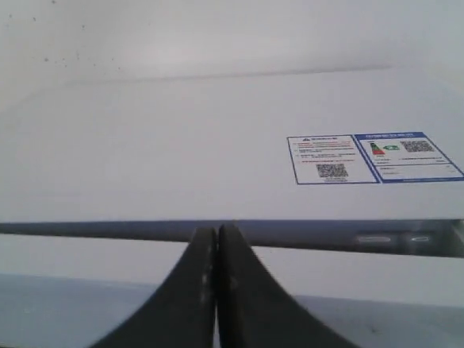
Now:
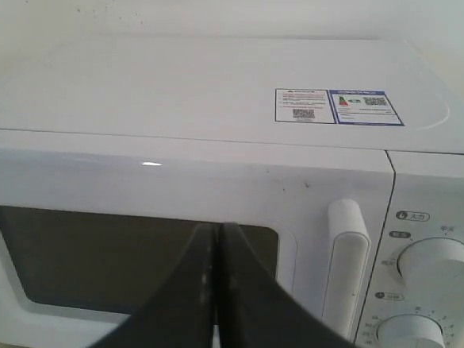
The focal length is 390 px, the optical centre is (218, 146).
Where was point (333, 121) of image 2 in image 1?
[374, 180]
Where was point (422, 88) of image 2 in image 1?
out of view
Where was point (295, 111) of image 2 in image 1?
[320, 168]
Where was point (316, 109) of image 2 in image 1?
[346, 162]
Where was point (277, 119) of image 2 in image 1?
[299, 181]
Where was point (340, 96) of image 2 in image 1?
[371, 142]
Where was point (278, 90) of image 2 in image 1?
[291, 139]
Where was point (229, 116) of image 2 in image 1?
[236, 180]
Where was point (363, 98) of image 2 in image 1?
[401, 142]
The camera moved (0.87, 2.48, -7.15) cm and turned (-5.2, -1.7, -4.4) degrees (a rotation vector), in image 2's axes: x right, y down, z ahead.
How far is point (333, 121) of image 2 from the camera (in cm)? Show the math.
In image 1: (374, 180)
Lens distortion: small
Without the rotation = (374, 180) rotated by (5.2, 1.7, 4.4) degrees = (385, 157)
Shift in x = 385 − 333 = 52 px
Pixels from centre = 385 − 218 = 167 px
Depth = (focal length × move right − pixels from centre × move ahead) / shift = (390 × 0.87 − 167 × (-7.15)) / 52 = (339.3 − (-1194.05)) / 52 = 1533.35 / 52 = 29.5 cm
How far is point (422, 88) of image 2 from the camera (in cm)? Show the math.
In image 1: out of view, so can't triangulate
Depth by eye ≈ 34.8 cm
